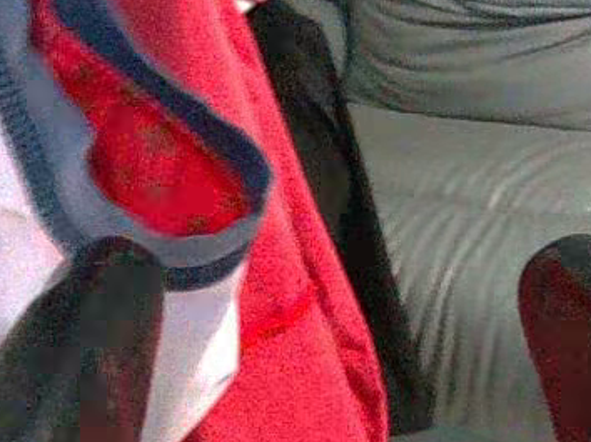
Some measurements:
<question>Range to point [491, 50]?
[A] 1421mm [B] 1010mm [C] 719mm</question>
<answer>[B]</answer>
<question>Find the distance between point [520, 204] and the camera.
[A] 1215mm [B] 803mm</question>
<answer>[B]</answer>
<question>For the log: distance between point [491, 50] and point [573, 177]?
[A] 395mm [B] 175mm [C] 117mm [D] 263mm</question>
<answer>[D]</answer>
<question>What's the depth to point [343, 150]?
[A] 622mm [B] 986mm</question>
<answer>[A]</answer>
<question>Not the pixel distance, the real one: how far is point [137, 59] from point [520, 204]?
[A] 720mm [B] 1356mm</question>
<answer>[A]</answer>
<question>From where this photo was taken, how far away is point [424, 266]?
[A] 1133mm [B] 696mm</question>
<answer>[B]</answer>
